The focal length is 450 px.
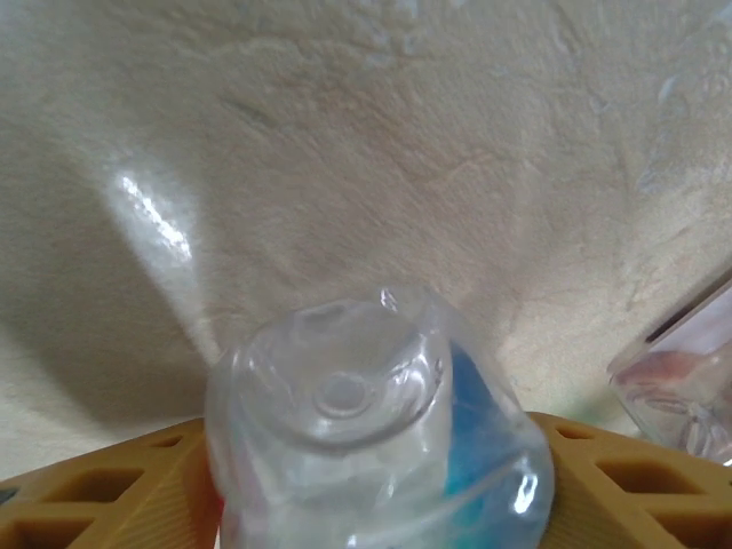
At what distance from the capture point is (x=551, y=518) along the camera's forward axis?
2.89 inches

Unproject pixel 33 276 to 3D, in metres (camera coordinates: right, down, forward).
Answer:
(-0.045, 0.001, 0.061)

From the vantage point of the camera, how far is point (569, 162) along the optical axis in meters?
0.08

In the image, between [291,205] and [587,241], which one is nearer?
[291,205]

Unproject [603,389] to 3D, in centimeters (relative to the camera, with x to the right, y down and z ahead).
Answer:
(9.1, 4.5, 16.7)

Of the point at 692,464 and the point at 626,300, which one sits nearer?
the point at 692,464

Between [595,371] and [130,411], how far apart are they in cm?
14.1

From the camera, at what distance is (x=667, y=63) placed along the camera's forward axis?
70mm

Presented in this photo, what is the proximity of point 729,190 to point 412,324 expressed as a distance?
8.5 centimetres

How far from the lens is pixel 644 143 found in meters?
0.08

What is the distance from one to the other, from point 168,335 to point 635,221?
99 mm

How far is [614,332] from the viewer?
0.14 meters

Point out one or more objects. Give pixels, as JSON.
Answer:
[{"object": "clear bottle", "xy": [366, 435]}]

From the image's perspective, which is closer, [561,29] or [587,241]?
[561,29]

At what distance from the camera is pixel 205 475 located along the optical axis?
82 mm

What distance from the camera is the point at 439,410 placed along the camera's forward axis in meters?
0.06

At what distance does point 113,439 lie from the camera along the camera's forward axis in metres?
0.09

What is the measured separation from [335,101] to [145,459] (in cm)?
6.5
